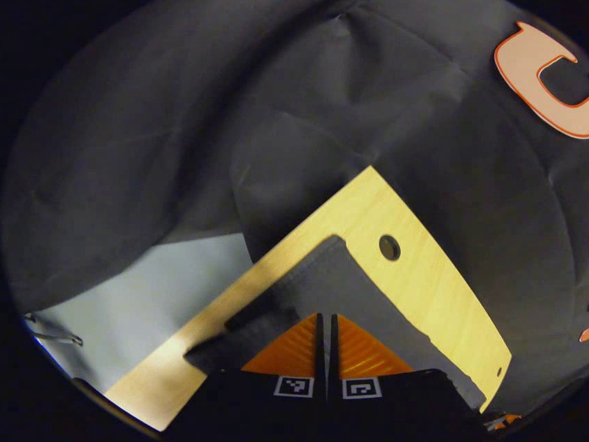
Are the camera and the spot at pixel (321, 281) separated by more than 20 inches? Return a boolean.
False
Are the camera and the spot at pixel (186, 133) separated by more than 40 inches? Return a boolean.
False
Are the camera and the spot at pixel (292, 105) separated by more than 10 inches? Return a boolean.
True
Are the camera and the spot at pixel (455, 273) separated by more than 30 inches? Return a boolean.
False
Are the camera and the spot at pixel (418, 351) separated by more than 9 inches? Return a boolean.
True
